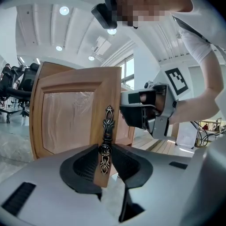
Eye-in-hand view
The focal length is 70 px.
depth at the surface at (69,53): 14 ft
depth at the surface at (113,64): 17 ft
depth at the surface at (85,60): 19 ft
